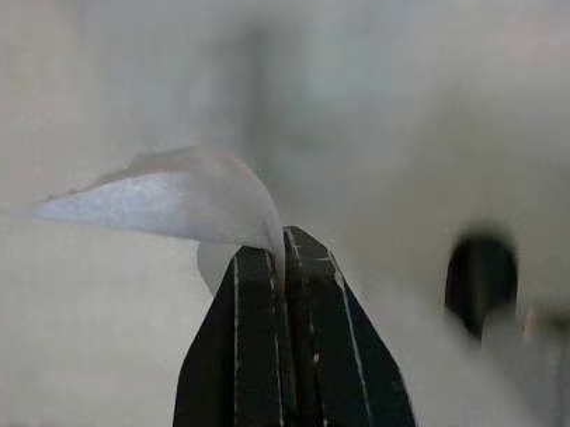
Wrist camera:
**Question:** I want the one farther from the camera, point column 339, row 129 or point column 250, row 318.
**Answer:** point column 339, row 129

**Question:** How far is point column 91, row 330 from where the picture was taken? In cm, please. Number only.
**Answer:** 73.5

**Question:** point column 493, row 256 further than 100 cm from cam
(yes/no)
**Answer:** No.

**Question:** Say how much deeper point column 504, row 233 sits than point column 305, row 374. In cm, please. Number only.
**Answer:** 55.6

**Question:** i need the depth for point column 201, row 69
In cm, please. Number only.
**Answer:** 68.7

